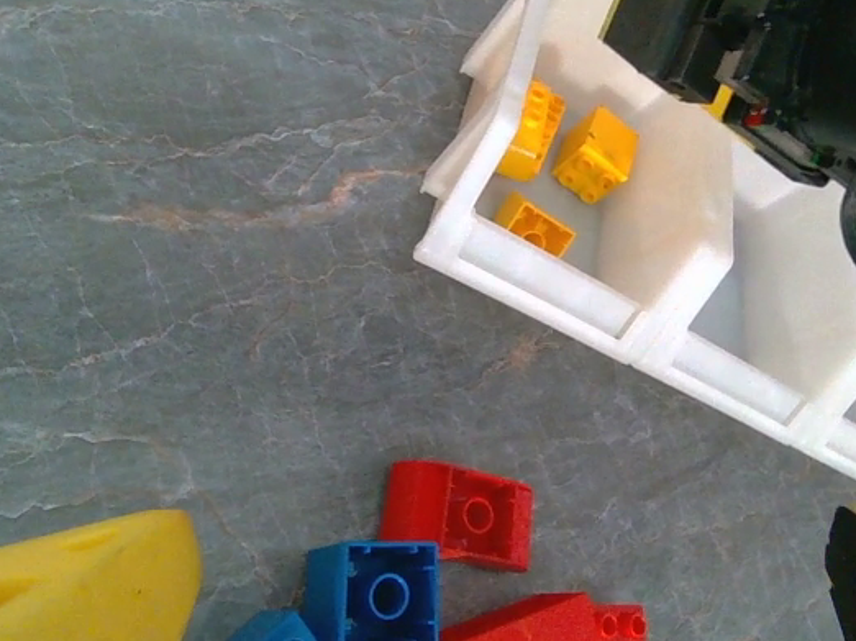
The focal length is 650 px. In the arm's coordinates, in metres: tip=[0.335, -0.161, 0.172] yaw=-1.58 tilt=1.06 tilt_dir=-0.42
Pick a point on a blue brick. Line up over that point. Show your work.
Blue brick: at (371, 594)
Going straight down, the gripper lands at: (235, 591)
Gap right in the image ≈ 0.031 m
Gap up in the image ≈ -0.002 m
Image right, in the arm's axes = (cos(yaw), sin(yaw)) = (cos(-1.58), sin(-1.58)) = (-0.009, -1.000)
Image up, in the arm's axes = (-sin(yaw), cos(yaw)) = (1.000, -0.009)
Move = gap right * image right + gap up * image up = 0.031 * (-0.009, -1.000) + (-0.002) * (1.000, -0.009) = (-0.002, -0.031) m
Target = tip + move = (0.335, -0.161) + (-0.002, -0.031) = (0.333, -0.192) m
Distance to move = sqrt((-0.002)^2 + (-0.031)^2) = 0.031 m
Lined up to begin with (within 0.02 m)? 0.031 >= 0.02, so no
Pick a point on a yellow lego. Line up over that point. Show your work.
Yellow lego: at (597, 153)
Going straight down, the gripper lands at: (235, 591)
Gap right in the image ≈ 0.139 m
Gap up in the image ≈ 0.217 m
Image right, in the arm's axes = (cos(yaw), sin(yaw)) = (cos(-1.58), sin(-1.58)) = (-0.009, -1.000)
Image up, in the arm's axes = (-sin(yaw), cos(yaw)) = (1.000, -0.009)
Move = gap right * image right + gap up * image up = 0.139 * (-0.009, -1.000) + 0.217 * (1.000, -0.009) = (0.216, -0.141) m
Target = tip + move = (0.335, -0.161) + (0.216, -0.141) = (0.551, -0.302) m
Distance to move = sqrt(0.216^2 + (-0.141)^2) = 0.258 m
Lined up to begin with (within 0.02 m)? 0.258 >= 0.02, so no
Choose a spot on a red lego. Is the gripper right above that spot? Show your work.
Red lego: at (478, 513)
Going straight down, the gripper lands at: (235, 591)
Gap right in the image ≈ 0.082 m
Gap up in the image ≈ 0.029 m
Image right, in the arm's axes = (cos(yaw), sin(yaw)) = (cos(-1.58), sin(-1.58)) = (-0.009, -1.000)
Image up, in the arm's axes = (-sin(yaw), cos(yaw)) = (1.000, -0.009)
Move = gap right * image right + gap up * image up = 0.082 * (-0.009, -1.000) + 0.029 * (1.000, -0.009) = (0.028, -0.082) m
Target = tip + move = (0.335, -0.161) + (0.028, -0.082) = (0.363, -0.243) m
Distance to move = sqrt(0.028^2 + (-0.082)^2) = 0.087 m
Lined up (within 0.02 m)? 0.087 >= 0.02, so no
